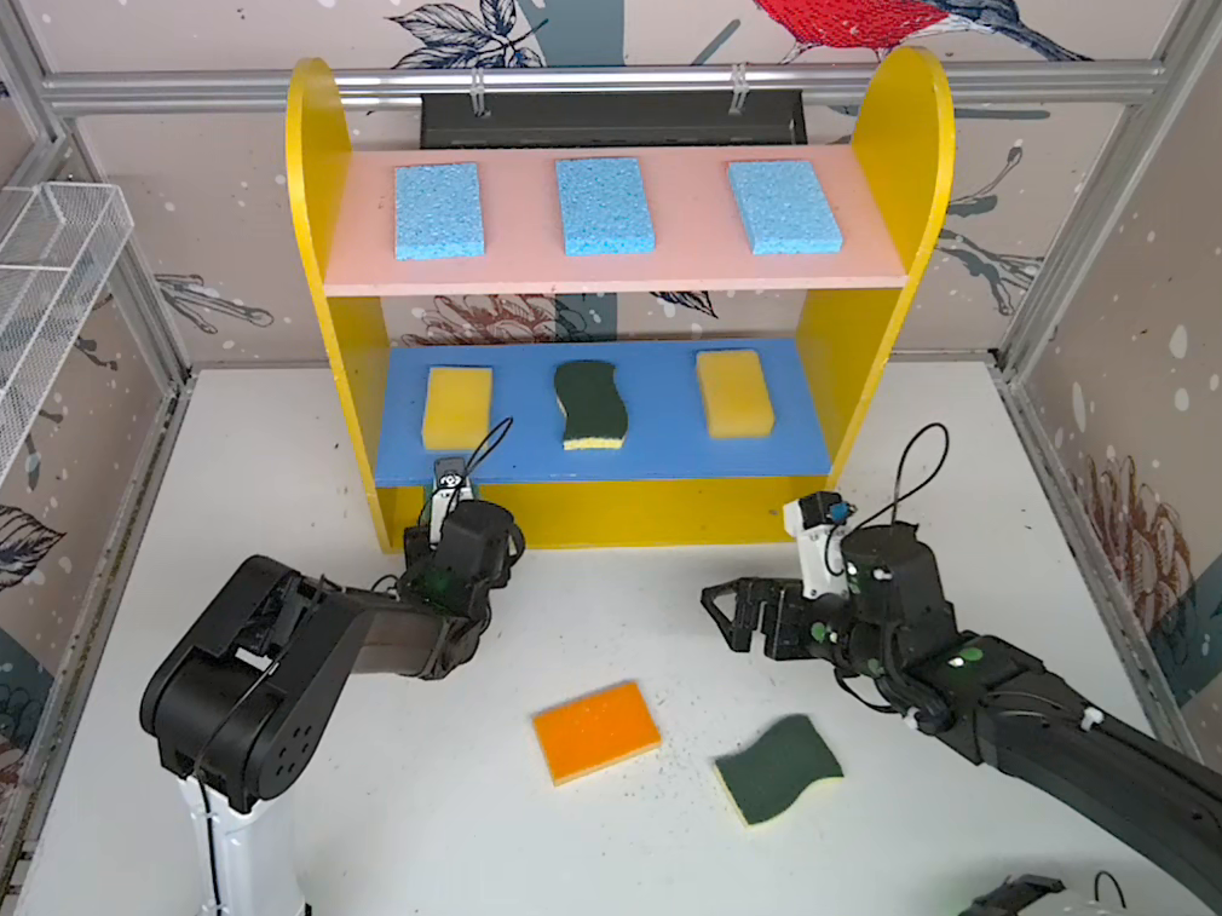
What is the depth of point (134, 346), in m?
1.200
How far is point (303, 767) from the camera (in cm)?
54.6
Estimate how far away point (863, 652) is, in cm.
70.0
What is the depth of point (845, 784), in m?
0.859
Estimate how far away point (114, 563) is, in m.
1.089
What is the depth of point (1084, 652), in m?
0.964
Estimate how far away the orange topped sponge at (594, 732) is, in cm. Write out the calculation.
Edges: (540, 752), (649, 711)
Physical span ≈ 11.7 cm
Span in the image = √((649 - 540)² + (752 - 711)²) = 116 px
Focal length ≈ 880 px
Depth = focal length × physical span / span in the image = 880 × 11.7 / 116 = 88.8 cm
